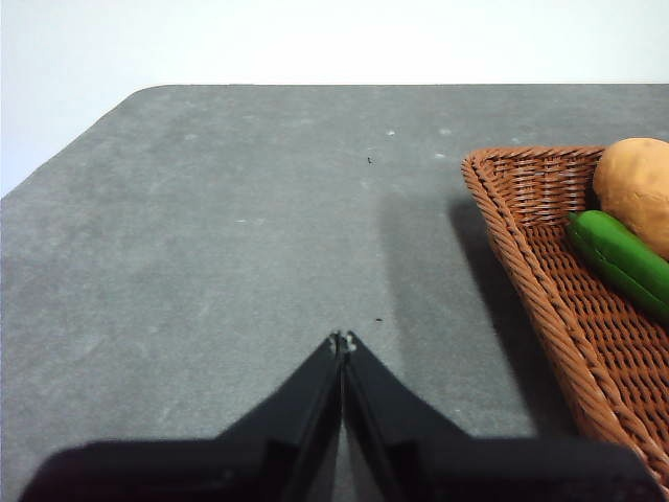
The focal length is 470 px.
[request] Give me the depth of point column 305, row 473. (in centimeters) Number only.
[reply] 8.0
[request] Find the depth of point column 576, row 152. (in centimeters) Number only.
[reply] 36.7
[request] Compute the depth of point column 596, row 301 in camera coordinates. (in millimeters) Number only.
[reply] 300
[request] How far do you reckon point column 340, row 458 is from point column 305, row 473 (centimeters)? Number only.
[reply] 15.8
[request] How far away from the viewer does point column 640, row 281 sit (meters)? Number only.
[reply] 0.286
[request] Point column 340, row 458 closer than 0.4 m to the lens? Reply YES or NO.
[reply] YES
